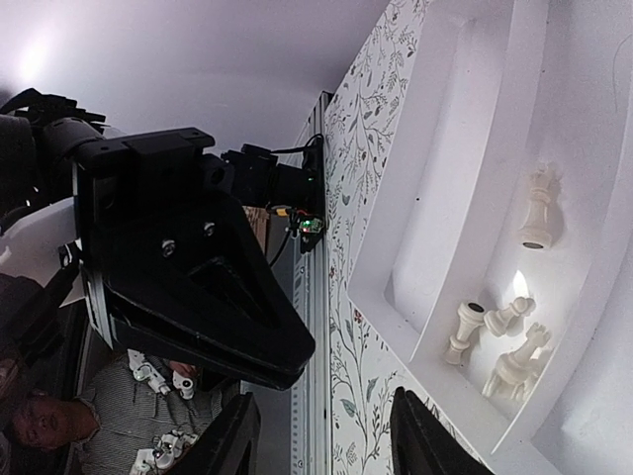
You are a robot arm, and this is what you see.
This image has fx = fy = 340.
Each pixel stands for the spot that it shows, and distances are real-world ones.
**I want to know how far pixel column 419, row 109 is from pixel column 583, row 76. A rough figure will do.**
5 inches.

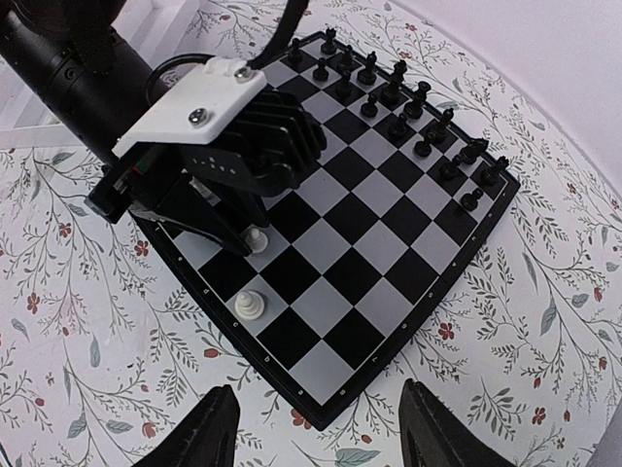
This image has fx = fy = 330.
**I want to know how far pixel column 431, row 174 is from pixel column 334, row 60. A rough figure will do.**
6 inches.

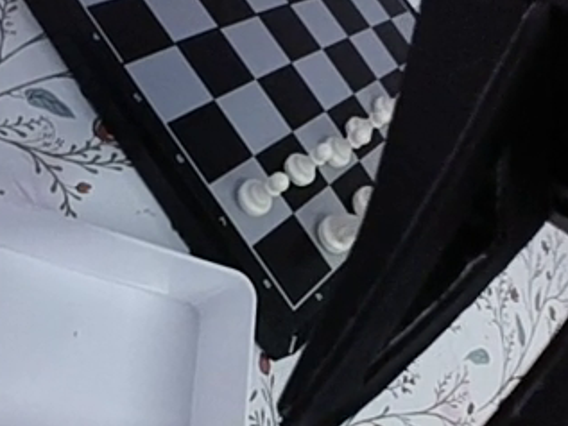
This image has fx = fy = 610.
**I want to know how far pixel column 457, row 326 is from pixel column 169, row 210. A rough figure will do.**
8 inches.

